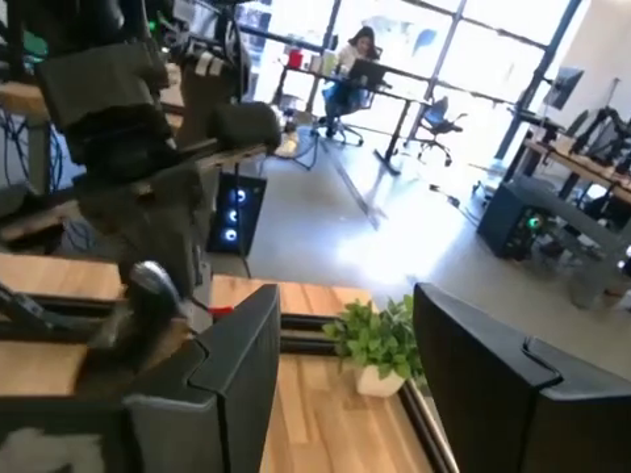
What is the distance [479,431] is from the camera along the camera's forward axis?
0.075 m

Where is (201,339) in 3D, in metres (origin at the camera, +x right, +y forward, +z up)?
(-0.020, 0.075, -0.018)

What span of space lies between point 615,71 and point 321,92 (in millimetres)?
2827

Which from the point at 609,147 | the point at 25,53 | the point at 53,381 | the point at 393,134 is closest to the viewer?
the point at 53,381

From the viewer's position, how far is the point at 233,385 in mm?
64

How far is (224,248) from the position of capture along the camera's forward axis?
7.613 ft

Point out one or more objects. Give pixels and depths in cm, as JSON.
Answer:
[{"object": "small green plant", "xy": [377, 334], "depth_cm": 56.7}]

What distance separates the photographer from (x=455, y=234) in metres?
3.584

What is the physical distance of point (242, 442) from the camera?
71 millimetres

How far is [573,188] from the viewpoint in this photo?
11.598 ft

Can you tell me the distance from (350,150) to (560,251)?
2.415 metres

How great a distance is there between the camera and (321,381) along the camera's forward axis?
2.071ft

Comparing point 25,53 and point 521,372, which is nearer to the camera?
point 521,372

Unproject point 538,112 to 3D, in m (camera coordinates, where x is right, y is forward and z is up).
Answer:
(2.118, 4.027, 1.181)

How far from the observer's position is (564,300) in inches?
121.36

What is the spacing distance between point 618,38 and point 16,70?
4878 millimetres

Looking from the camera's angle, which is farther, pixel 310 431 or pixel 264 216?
pixel 264 216

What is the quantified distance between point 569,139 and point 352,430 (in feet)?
11.965
